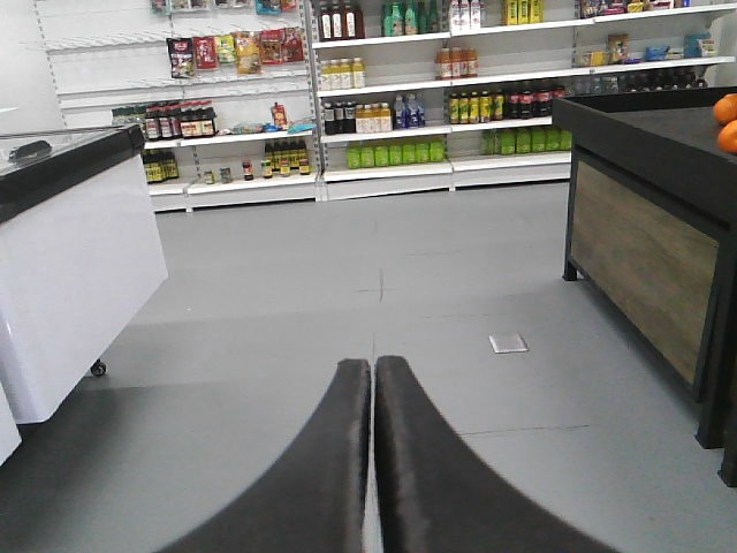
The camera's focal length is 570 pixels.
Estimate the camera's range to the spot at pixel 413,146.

4011 mm, roughly.

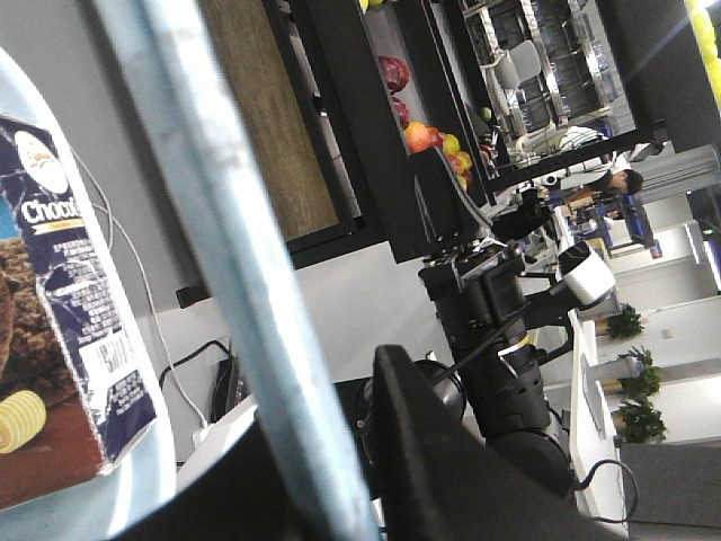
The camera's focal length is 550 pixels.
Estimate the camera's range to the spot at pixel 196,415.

1352 mm, roughly.

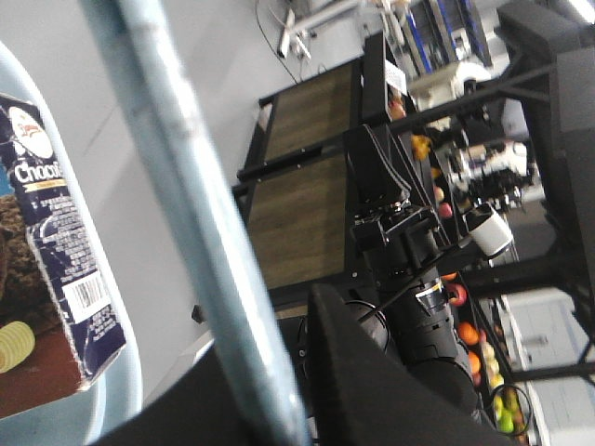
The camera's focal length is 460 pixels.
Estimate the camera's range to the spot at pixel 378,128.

1779 mm, roughly.

